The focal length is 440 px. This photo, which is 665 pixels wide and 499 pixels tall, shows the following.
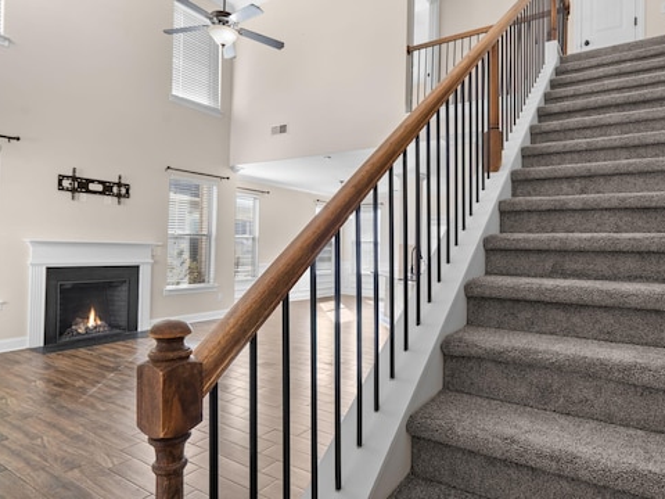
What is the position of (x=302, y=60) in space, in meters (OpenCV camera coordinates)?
(-0.40, -2.65, 6.22)

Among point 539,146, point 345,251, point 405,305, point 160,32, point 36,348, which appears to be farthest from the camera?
point 345,251

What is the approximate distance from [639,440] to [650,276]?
0.70 meters

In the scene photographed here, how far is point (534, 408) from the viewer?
1328 mm

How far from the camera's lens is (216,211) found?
6933mm

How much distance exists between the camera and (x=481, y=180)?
7.42 ft

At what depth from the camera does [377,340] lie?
1.38 metres

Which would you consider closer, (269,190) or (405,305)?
(405,305)

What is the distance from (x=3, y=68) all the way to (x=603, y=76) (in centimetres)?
563

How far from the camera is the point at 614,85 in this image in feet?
9.05

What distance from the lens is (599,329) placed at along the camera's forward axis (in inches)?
56.5

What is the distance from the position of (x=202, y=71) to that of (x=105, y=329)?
3.88 m

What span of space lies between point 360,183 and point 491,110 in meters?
1.47

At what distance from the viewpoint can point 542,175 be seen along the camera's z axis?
215cm

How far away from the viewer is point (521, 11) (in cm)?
291

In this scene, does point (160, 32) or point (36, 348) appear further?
point (160, 32)

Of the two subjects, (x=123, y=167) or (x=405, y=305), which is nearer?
(x=405, y=305)

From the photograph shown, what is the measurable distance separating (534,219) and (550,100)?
1494 mm

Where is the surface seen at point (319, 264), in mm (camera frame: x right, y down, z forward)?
(-269, 331, 9984)

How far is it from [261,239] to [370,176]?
7.27m

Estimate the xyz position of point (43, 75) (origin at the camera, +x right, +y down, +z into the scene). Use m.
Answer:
(-3.13, -1.90, 5.12)

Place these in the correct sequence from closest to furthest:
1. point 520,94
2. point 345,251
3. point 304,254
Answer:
1. point 304,254
2. point 520,94
3. point 345,251

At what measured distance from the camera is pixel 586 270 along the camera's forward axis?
5.46ft
